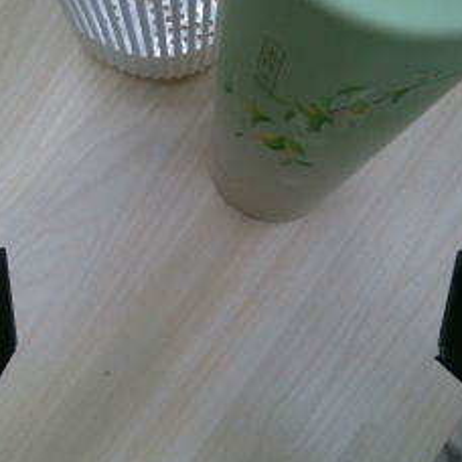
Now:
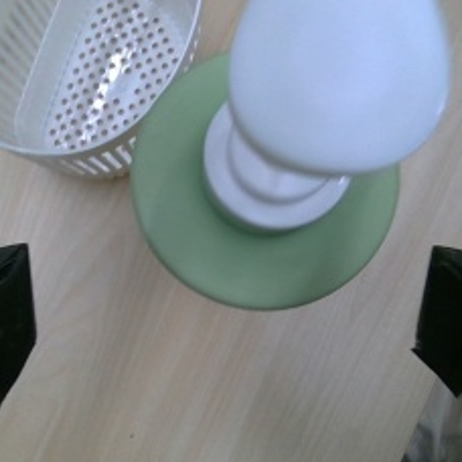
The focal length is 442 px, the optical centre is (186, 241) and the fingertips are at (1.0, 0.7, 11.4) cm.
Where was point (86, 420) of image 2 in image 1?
[57, 342]
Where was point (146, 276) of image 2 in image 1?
[169, 193]
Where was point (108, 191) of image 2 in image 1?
[148, 93]
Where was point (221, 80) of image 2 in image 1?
out of view
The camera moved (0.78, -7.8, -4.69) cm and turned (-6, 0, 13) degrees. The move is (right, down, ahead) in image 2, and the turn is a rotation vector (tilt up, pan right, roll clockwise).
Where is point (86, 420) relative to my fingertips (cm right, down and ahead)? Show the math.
Match in image 1: (57, 342)
Lens distortion: small
Corrected for the turn = (57, 342) rotated by (6, 0, -13) degrees = (80, 320)
Parallax in y = 320 - 420 = -100 px
Pixels from centre = 320 - 241 = 79 px
Depth = (focal length * move down - pixels from centre * move ahead) / parallax = (442 * (-7.8) - 79 * (-4.69)) / (-100) = (-3447.6 - (-370.51)) / (-100) = -3077.09 / (-100) = 30.8 cm
Right of the camera: about -7.1 cm
Down from the camera: about 12.6 cm
From the fingertips = (right, down, depth) - fingertips = (-7.1, 12.6, 30.8) - (1.0, 0.7, 11.4) = (-8.1, 11.9, 19.4) cm
Between the fingers? no
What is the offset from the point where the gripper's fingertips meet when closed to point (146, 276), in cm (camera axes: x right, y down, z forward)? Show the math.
Match in image 1: (169, 193)
Lens distortion: small
Corrected for the turn = (169, 193) rotated by (6, 0, -13) degrees = (153, 151)
Parallax in y = 151 - 276 = -125 px
Pixels from centre = 151 - 241 = -90 px
Depth = (focal length * move down - pixels from centre * move ahead) / parallax = (442 * (-7.8) - (-90) * (-4.69)) / (-125) = (-3447.6 - 422.1) / (-125) = -3869.7 / (-125) = 31.0 cm
Right of the camera = (x - centre x) * depth / focal length = (146 - 186) * 31.0 / 442 = -2.8 cm
Down from the camera = (y - centre y) * depth / focal length = (276 - 241) * 31.0 / 442 = 2.5 cm
From the fingertips = (right, down, depth) - fingertips = (-2.8, 2.5, 31.0) - (1.0, 0.7, 11.4) = (-3.8, 1.8, 19.6) cm
Between the fingers? no
